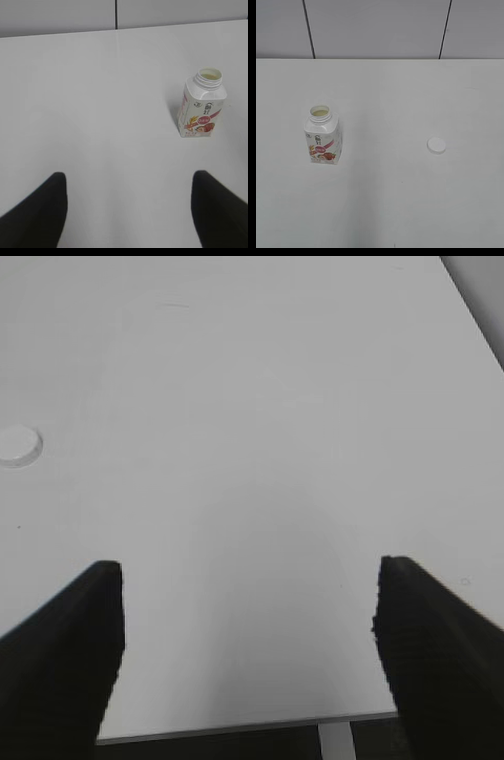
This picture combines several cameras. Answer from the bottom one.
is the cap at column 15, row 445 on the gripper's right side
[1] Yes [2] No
[2] No
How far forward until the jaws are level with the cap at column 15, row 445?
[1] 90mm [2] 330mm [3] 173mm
[2] 330mm
